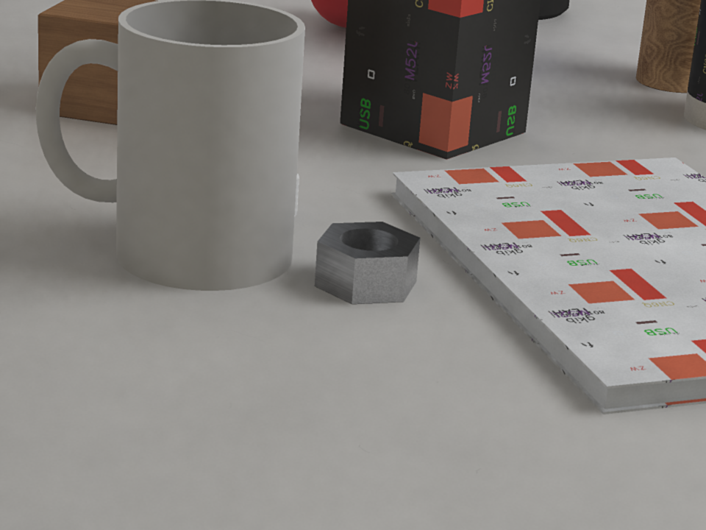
Q1. Camera-to-mug at (194, 140) range, in cm? Just the number.
A1. 63.9

Q2. Let me know how far beyond point (160, 49) point (668, 42) sits along the viewing direction. Report lengths in cm. Just the number.
A2. 33.8

Q3. Work out how far the nut at (367, 262) is from the camera's viewpoint. Report lengths in cm. Just the number.
A3. 65.5

Q4. From the camera, how far is point (309, 78), in cm? Just the number.
A4. 95.4

Q5. Check whether point (263, 133) lies at a greater depth than point (313, 176). Return a boolean.
A5. False

